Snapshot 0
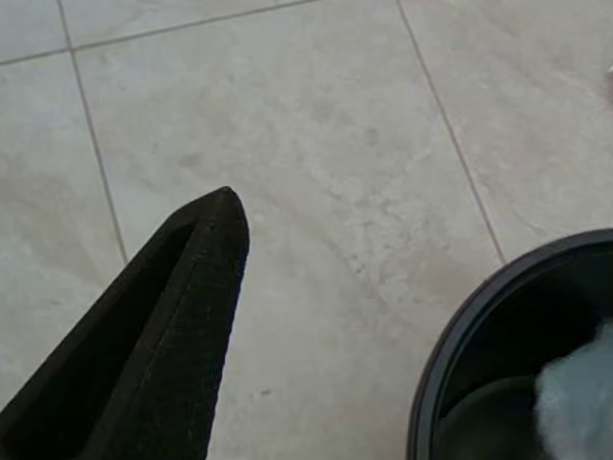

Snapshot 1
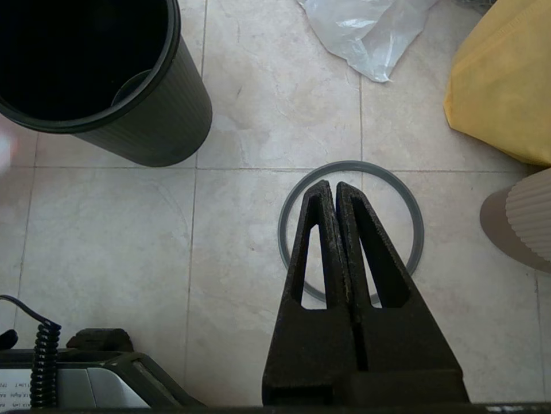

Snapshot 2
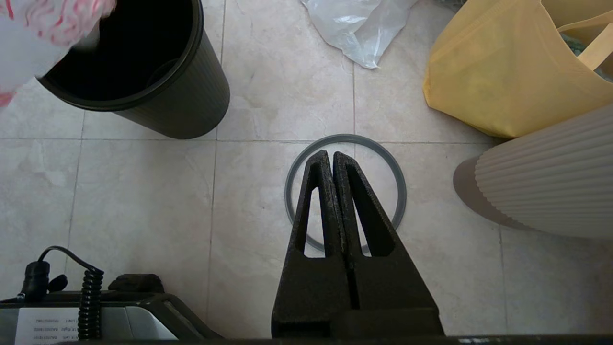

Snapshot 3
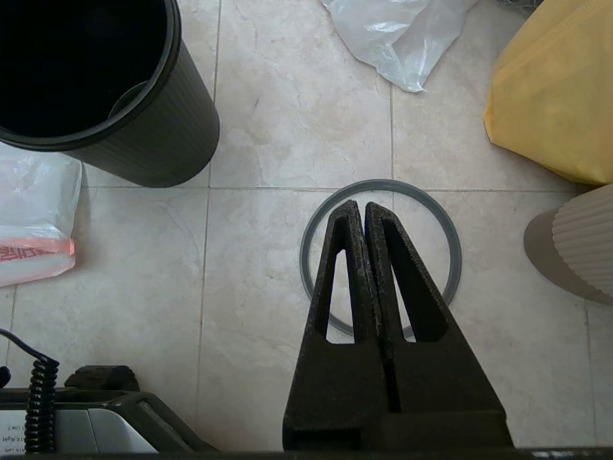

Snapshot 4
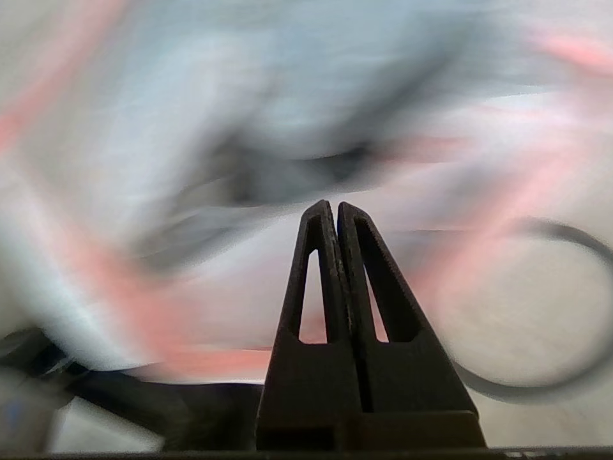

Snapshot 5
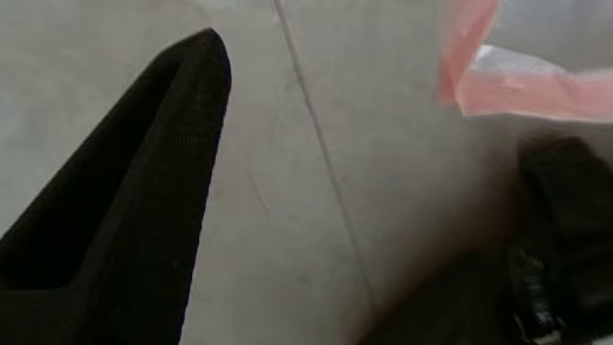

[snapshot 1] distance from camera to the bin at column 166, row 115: 0.529 meters
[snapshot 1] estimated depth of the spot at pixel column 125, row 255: 0.683 meters
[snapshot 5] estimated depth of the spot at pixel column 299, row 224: 0.717 meters
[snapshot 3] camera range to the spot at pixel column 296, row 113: 0.699 meters
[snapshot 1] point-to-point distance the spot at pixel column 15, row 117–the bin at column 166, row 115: 0.170 meters
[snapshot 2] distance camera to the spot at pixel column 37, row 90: 0.706 meters
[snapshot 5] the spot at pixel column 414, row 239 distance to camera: 0.731 meters
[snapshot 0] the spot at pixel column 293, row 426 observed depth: 0.670 meters
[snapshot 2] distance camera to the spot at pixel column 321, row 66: 0.699 meters
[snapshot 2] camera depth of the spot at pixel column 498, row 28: 0.486 meters
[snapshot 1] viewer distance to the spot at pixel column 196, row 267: 0.669 meters
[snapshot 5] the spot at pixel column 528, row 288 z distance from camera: 0.486 meters
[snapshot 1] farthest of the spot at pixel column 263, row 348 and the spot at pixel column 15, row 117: The spot at pixel column 263, row 348
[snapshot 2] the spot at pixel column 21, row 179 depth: 0.676 meters
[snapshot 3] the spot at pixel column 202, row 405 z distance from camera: 0.642 meters
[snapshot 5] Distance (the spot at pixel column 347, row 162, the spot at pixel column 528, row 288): 0.241 meters
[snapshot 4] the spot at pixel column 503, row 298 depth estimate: 0.550 meters
